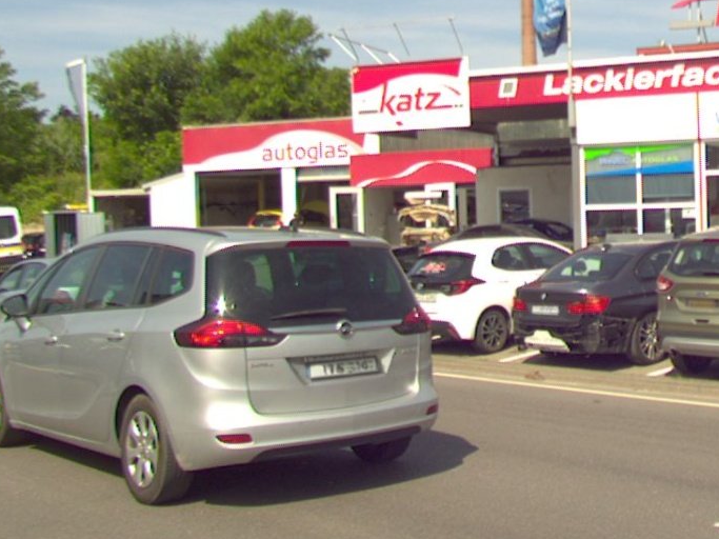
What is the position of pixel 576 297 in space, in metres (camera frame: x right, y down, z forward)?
(2.51, 0.33, 12.04)

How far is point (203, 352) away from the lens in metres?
6.02

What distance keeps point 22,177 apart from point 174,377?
6024 cm

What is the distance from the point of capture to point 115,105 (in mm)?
53036

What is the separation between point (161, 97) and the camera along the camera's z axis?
52700 mm

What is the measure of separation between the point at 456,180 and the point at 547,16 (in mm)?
10051

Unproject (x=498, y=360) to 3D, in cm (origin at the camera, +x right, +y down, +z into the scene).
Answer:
(79, 50, 592)

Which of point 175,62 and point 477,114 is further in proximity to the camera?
point 175,62

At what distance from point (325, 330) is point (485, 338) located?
0.95m

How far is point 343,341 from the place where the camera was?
17.7ft

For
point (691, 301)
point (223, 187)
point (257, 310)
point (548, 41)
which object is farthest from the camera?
point (223, 187)

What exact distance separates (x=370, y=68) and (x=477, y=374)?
19588mm

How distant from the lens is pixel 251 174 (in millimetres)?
39065

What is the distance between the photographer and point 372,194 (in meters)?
35.1

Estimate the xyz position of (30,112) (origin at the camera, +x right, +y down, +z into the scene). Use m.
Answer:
(-17.54, -8.52, 63.11)

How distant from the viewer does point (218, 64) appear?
5111 cm

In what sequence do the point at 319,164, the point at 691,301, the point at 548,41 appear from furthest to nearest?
the point at 319,164 → the point at 548,41 → the point at 691,301

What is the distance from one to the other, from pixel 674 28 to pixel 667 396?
61.5 ft

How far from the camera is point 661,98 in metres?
21.2

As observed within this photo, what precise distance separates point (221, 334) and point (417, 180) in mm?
27597

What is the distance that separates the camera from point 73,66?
4310 centimetres

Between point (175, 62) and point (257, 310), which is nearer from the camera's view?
point (257, 310)

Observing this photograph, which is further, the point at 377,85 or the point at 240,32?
the point at 240,32
